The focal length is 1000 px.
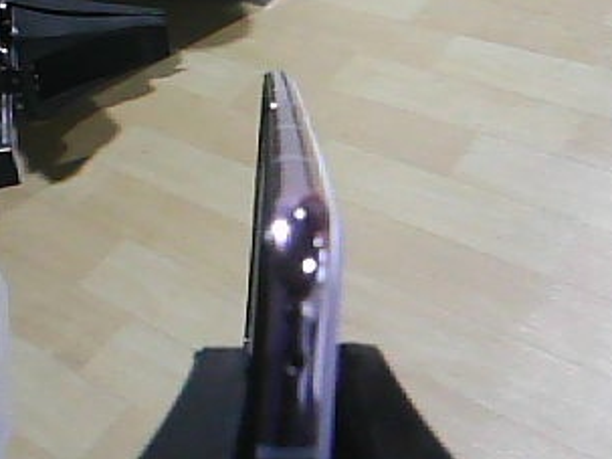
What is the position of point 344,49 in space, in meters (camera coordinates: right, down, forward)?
(0.079, -0.361, 1.995)

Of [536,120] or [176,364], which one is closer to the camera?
[176,364]

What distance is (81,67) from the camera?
46.2 cm

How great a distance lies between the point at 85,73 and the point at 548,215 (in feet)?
4.012

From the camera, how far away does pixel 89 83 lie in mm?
468

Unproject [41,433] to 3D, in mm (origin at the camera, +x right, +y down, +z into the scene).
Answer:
(-382, 296, 1464)

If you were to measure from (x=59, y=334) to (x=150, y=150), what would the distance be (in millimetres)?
437

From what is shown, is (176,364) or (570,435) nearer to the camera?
(570,435)

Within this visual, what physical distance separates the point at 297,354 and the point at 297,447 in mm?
10

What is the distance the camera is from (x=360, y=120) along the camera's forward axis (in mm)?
1830

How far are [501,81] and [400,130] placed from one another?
0.713ft

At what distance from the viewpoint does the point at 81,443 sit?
1.438m

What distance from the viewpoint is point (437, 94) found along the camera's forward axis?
184.7 cm

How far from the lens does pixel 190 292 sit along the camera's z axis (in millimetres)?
1606

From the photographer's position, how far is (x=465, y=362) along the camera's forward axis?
55.64 inches

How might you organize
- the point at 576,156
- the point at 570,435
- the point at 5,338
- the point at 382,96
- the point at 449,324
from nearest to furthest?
the point at 5,338 → the point at 570,435 → the point at 449,324 → the point at 576,156 → the point at 382,96

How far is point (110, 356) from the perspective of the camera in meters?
1.543

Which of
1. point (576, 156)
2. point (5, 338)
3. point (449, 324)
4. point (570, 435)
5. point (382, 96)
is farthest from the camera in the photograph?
point (382, 96)

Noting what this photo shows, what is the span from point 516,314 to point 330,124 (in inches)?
21.61

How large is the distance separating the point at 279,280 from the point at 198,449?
0.021m

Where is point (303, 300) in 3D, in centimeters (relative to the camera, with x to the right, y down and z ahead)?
(0.0, 0.8, 10.6)

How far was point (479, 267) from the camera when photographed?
5.027 ft

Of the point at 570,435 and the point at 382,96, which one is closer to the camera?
the point at 570,435
